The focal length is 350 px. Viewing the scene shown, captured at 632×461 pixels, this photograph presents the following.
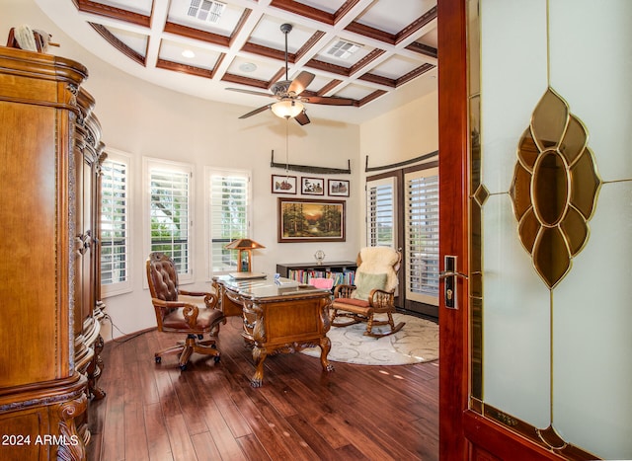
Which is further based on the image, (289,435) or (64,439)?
(289,435)

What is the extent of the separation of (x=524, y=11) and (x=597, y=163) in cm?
69

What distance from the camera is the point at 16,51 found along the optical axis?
1.42 meters

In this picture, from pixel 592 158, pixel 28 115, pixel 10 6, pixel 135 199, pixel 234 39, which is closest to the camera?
pixel 592 158

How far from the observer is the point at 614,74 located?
3.67 feet

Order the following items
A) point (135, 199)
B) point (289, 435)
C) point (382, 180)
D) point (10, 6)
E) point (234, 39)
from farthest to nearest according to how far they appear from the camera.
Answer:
1. point (382, 180)
2. point (135, 199)
3. point (234, 39)
4. point (10, 6)
5. point (289, 435)

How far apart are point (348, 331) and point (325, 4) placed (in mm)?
3963

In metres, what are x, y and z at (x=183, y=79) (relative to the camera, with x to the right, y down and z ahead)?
(-1.91, -2.17, 5.10)

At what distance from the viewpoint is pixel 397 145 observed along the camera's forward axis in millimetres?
6430

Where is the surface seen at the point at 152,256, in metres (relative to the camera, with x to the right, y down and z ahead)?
(-1.80, 0.28, 3.90)

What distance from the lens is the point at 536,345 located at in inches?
52.9

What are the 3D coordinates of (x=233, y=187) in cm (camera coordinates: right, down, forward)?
(-141, -75, 607)

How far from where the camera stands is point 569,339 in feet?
4.07

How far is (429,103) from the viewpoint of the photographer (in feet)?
18.8

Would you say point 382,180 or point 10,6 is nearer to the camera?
point 10,6

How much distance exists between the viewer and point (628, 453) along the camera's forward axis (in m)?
1.10

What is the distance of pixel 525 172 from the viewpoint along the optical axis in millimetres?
1379

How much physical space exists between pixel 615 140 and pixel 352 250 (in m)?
6.23

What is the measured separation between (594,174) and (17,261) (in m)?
2.17

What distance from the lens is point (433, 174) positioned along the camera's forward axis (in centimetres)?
564

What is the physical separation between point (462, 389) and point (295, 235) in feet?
17.0

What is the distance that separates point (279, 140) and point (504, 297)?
18.5 ft

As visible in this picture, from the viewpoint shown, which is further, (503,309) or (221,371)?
(221,371)
